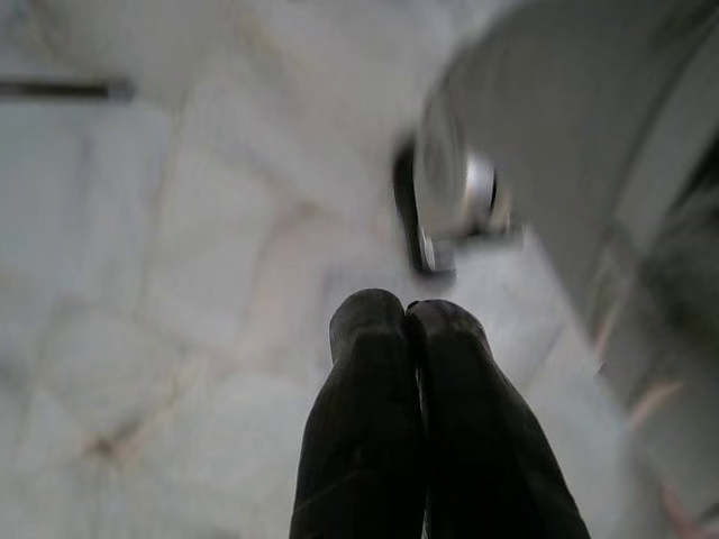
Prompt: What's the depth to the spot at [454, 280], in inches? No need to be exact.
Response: 24in.

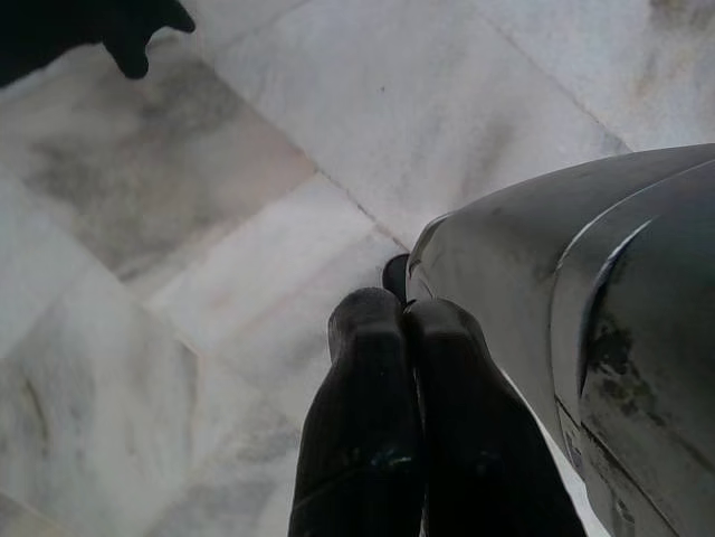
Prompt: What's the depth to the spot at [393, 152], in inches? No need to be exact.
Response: 25in.

